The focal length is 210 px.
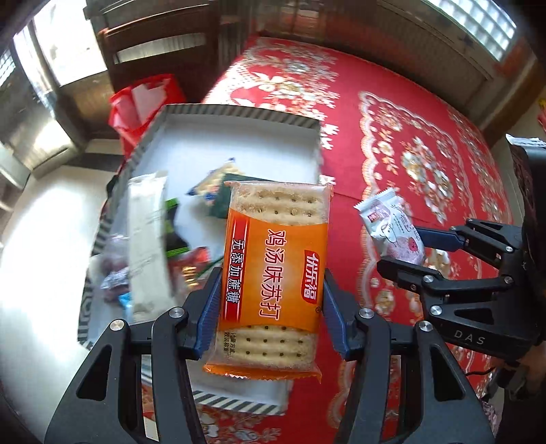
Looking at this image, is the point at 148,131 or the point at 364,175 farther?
the point at 364,175

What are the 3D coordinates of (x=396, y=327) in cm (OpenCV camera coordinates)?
(5.3, 4.4, 7.0)

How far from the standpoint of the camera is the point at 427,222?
0.250 m

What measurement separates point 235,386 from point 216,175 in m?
0.222

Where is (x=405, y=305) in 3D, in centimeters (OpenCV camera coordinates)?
(16.7, 10.2, 20.5)

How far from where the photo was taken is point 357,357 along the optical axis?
0.204 ft

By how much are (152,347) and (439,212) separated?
381mm

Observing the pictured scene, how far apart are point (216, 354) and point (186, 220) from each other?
0.160m

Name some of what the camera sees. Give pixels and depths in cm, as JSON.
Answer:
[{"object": "box", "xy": [238, 114], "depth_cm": 25.6}, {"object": "cracker pack", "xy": [273, 273], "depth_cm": 10.6}]

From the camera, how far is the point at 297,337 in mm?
97

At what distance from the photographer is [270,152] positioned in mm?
261

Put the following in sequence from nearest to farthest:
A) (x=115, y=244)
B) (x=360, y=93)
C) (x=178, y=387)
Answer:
(x=178, y=387) < (x=115, y=244) < (x=360, y=93)

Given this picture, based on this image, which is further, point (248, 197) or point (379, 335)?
point (248, 197)

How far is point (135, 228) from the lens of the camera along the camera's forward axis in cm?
16.4

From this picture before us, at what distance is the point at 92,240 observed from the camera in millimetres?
937

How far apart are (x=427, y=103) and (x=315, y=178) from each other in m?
0.502

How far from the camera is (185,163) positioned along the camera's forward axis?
248 mm

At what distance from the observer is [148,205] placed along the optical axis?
17.6 centimetres
